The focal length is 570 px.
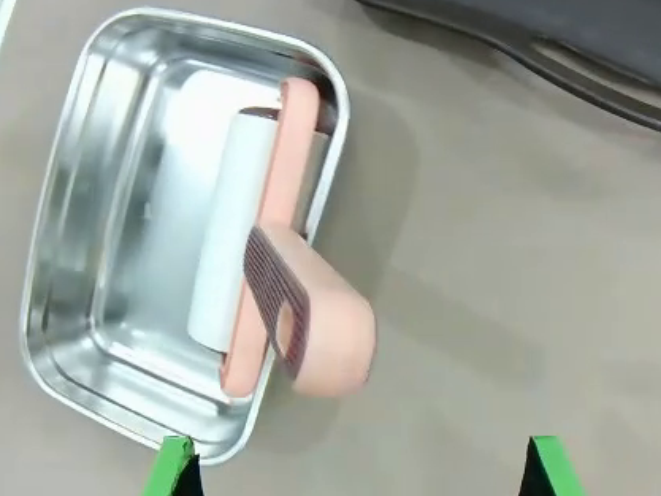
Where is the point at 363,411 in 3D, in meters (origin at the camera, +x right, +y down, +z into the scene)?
(0.016, 0.081, 0.278)

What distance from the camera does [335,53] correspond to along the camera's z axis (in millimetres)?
268

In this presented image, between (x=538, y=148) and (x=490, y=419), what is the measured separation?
13.2 centimetres

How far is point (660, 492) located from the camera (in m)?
0.25

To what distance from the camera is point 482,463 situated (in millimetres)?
268

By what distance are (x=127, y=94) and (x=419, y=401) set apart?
211mm

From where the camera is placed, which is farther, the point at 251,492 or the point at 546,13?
the point at 251,492

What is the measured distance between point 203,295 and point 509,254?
0.14 metres

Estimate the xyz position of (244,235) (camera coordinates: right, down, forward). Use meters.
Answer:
(-0.035, -0.005, 0.231)

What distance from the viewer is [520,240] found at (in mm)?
257

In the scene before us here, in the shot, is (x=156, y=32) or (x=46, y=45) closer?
(x=156, y=32)

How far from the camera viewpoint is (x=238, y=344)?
0.23 m

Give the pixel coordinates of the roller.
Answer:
(281, 257)

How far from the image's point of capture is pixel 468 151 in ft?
0.85

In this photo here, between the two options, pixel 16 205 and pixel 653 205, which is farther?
pixel 16 205

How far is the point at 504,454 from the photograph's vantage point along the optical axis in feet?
0.87

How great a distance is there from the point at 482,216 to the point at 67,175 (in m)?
0.20

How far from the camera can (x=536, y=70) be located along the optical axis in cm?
21.9
